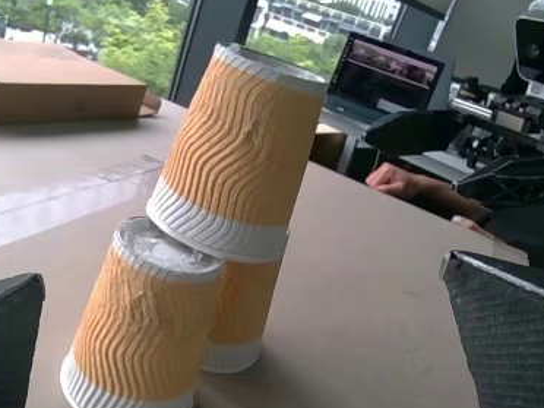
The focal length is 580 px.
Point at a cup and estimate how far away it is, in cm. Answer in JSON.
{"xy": [130, 367], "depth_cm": 25.3}
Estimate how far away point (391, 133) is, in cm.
37.3
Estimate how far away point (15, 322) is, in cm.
8.7
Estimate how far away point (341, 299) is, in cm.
45.1
